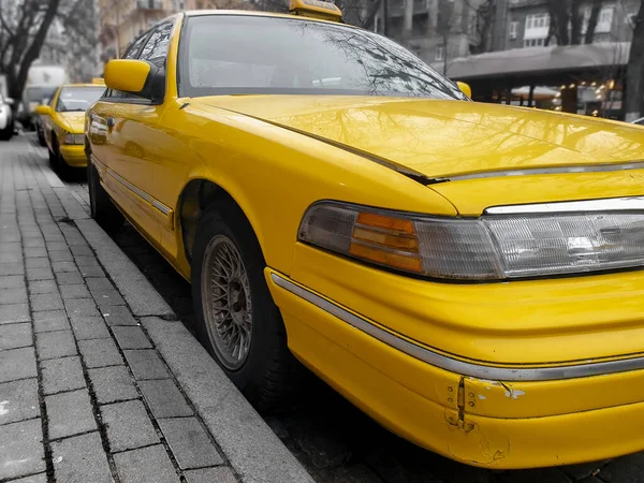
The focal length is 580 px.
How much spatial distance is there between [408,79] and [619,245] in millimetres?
1990

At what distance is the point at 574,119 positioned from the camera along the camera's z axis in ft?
7.88

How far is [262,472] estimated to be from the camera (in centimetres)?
184

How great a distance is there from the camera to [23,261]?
158 inches

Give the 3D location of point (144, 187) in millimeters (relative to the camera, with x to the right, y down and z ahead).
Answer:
(-1038, -317, 3377)

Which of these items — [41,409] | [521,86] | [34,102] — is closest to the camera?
[41,409]

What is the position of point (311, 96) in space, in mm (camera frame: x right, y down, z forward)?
(-50, -712, 2830)

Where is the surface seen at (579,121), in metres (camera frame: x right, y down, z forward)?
(1.04, -0.48, 2.33)

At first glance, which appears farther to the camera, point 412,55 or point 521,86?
point 521,86

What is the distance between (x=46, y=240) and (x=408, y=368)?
4.00m

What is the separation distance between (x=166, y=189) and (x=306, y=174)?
1.33 m

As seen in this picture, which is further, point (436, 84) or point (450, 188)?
point (436, 84)

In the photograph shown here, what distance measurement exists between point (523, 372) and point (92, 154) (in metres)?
4.75

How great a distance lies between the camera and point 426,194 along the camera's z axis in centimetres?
154

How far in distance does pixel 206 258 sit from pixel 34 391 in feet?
2.86

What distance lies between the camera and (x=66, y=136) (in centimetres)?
869

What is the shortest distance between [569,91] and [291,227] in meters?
21.3

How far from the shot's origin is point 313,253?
1800 mm

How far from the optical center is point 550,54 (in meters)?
17.0

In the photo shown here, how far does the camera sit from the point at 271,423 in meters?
2.40

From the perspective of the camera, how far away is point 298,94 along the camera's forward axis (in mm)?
2916

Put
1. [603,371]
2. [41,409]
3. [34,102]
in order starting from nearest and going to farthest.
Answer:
1. [603,371]
2. [41,409]
3. [34,102]
